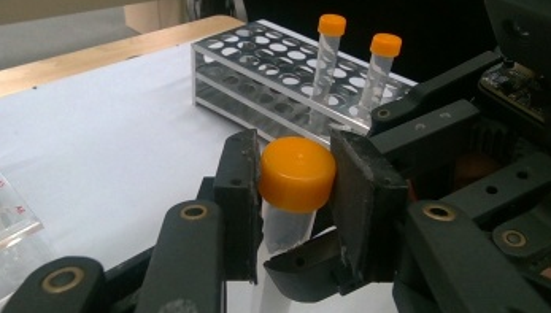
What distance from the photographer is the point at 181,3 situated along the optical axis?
67.27 inches

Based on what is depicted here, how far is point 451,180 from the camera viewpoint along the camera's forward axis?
5.88 inches

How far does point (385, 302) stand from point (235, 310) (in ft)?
0.33

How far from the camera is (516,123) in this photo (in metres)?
0.12

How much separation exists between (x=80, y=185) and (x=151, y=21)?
177.5cm

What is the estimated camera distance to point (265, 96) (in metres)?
0.34

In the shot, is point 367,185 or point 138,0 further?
point 138,0

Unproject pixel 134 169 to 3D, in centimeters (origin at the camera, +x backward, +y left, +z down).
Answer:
(-29.6, 12.4, 1.1)

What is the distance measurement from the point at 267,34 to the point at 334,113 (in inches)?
6.10

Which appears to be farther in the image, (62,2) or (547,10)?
(62,2)

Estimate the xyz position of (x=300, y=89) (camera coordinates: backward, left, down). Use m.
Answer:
(-0.297, -0.021, -0.057)

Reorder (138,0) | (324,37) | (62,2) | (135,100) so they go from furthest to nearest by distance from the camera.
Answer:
(138,0) → (62,2) → (135,100) → (324,37)

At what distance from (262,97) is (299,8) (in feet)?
3.55

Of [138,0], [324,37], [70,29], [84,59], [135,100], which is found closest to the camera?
[324,37]

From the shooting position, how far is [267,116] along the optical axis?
33.6 centimetres

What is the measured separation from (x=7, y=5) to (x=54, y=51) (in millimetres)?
605

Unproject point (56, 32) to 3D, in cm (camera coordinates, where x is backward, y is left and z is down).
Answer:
(-195.5, 129.3, -73.2)

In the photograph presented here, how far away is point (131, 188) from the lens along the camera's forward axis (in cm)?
27.9

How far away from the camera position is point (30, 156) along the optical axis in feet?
0.95

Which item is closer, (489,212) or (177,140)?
(489,212)

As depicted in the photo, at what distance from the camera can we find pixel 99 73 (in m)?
0.41

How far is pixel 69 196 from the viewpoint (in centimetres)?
26.4

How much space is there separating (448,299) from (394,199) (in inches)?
0.95
